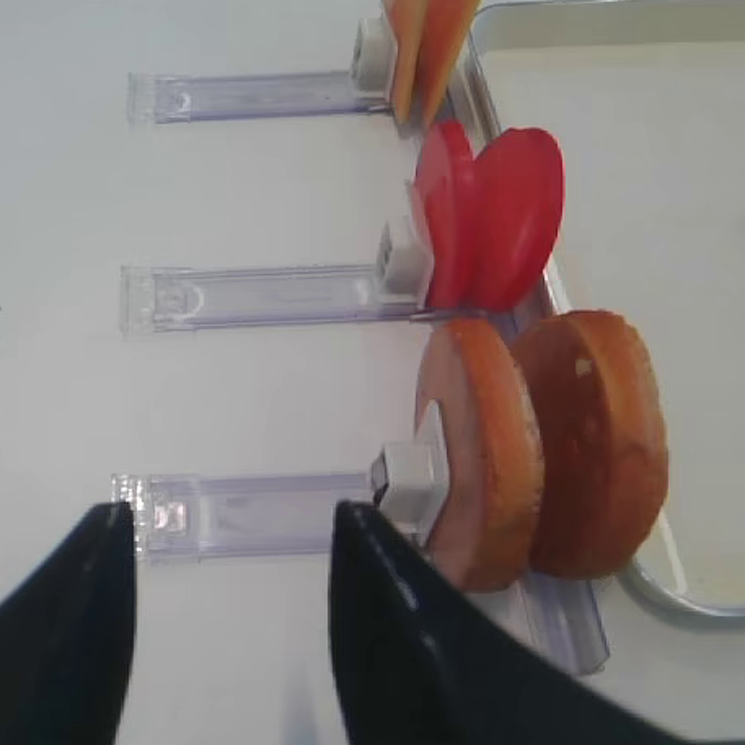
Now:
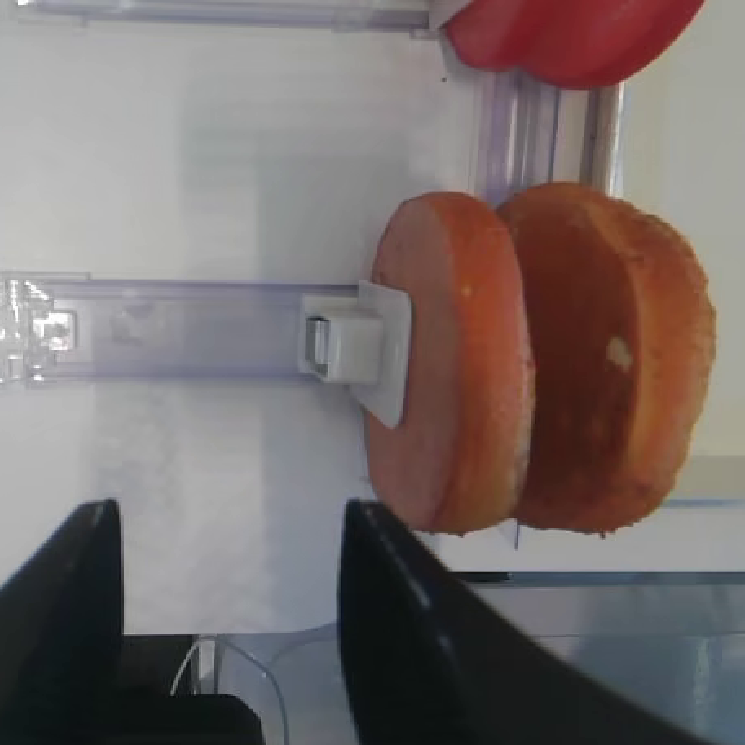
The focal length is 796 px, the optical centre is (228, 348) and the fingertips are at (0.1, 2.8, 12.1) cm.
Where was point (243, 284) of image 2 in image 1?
[315, 476]
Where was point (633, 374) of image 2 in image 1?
[595, 368]
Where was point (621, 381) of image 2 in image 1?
[590, 378]
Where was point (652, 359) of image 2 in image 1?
[603, 353]
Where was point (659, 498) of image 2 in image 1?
[660, 464]
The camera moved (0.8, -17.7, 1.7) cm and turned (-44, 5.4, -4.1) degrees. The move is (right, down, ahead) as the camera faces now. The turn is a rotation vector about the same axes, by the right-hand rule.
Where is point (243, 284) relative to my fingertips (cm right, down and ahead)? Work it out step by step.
Match in image 1: (315, 476)
Lens distortion: small
Without the rotation = (315, 476) rotated by (44, -5.4, 4.1) degrees = (260, -200)
Parallax in y = -200 − 284 = -484 px
Pixels from centre = -200 − 348 = -548 px
Depth = (focal length × move down − pixels from centre × move ahead) ÷ parallax = (796 × (-17.7) − (-548) × 1.7) ÷ (-484) = (-14089.2 − (-931.6)) ÷ (-484) = -13157.6 ÷ (-484) = 27.2 cm
Right of the camera = (x − centre x) × depth ÷ focal length = (243 − 228) × 27.2 ÷ 796 = 0.5 cm
Down from the camera = (y − centre y) × depth ÷ focal length = (284 − 348) × 27.2 ÷ 796 = -2.2 cm
From the fingertips = (right, down, depth) − fingertips = (0.5, -2.2, 27.2) − (0.1, 2.8, 12.1) = (0.4, -5.0, 15.1) cm
Would closing now pinch that exact spot? no
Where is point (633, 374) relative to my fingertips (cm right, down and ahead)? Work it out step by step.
Match in image 1: (595, 368)
Lens distortion: small
Without the rotation = (595, 368) rotated by (44, -5.4, 4.1) degrees = (631, -326)
Parallax in y = -326 − 374 = -700 px
Pixels from centre = -326 − 348 = -674 px
Depth = (focal length × move down − pixels from centre × move ahead) ÷ parallax = (796 × (-17.7) − (-674) × 1.7) ÷ (-700) = (-14089.2 − (-1145.8)) ÷ (-700) = -12943.4 ÷ (-700) = 18.5 cm
Right of the camera = (x − centre x) × depth ÷ focal length = (633 − 228) × 18.5 ÷ 796 = 9.4 cm
Down from the camera = (y − centre y) × depth ÷ focal length = (374 − 348) × 18.5 ÷ 796 = 0.6 cm
From the fingertips = (right, down, depth) − fingertips = (9.4, 0.6, 18.5) − (0.1, 2.8, 12.1) = (9.3, -2.2, 6.4) cm
Would closing now pinch that exact spot? no
